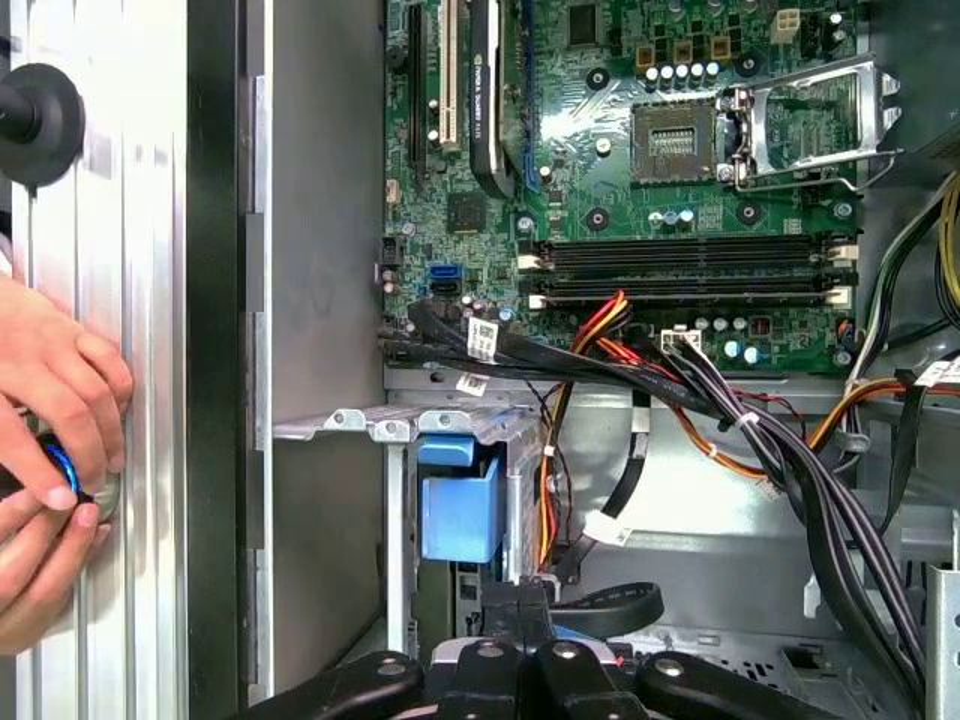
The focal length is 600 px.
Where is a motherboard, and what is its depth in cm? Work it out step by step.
Pixel: (564, 134)
Opposite edges: (386, 186), (849, 186)
Apparent size = 849 - 386 = 463 px
Real size ≈ 23.6 cm
Distance from the camera = focal length * real size / apparent size = 600 * 23.6 / 463 = 30.6 cm
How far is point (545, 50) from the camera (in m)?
0.32
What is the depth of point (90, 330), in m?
0.41
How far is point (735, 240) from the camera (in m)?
0.29
